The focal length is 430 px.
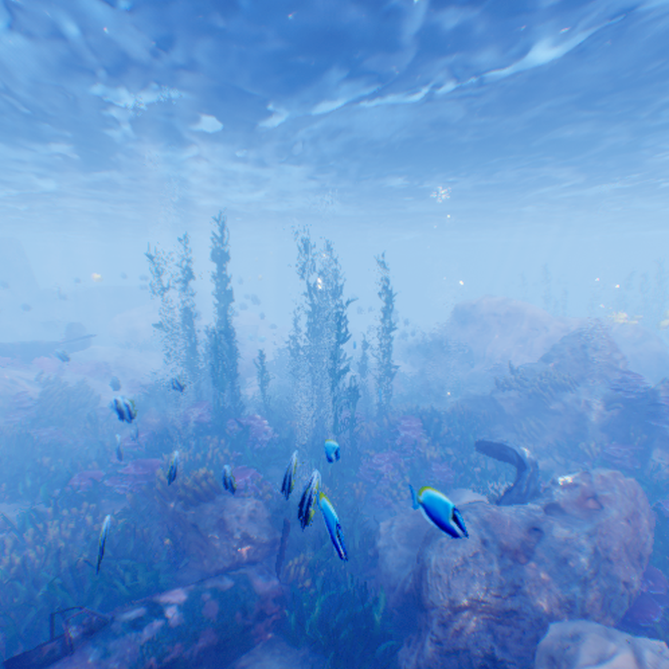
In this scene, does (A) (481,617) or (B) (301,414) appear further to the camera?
(B) (301,414)

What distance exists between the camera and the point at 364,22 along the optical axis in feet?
37.2

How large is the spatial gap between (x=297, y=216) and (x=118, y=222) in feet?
57.4

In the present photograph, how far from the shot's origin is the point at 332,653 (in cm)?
642

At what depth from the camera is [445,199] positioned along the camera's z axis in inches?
1311

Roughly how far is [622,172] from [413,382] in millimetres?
17247

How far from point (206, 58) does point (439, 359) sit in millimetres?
20914

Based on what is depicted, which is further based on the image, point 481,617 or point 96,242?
point 96,242

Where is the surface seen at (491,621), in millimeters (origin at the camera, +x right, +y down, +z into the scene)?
(2470, 4547, 6533)

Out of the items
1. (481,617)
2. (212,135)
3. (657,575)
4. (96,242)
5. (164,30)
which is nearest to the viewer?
(481,617)

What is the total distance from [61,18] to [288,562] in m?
14.1

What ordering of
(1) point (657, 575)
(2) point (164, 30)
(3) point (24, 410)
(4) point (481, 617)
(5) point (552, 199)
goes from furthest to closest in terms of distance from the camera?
(5) point (552, 199) → (3) point (24, 410) → (2) point (164, 30) → (1) point (657, 575) → (4) point (481, 617)

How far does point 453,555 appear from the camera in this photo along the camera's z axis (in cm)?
716

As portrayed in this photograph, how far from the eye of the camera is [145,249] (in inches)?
2714

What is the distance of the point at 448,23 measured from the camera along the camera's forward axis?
37.7 feet

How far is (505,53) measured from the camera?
509 inches

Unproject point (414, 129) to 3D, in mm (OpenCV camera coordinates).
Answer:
(3328, -8487, 18761)

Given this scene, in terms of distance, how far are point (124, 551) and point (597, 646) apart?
9056 mm

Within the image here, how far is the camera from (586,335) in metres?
16.8

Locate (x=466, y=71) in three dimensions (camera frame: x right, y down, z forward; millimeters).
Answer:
(4061, -8016, 13964)

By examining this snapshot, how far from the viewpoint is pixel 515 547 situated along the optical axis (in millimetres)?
7687

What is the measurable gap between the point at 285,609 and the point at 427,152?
67.8ft

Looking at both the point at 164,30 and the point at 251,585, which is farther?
the point at 164,30
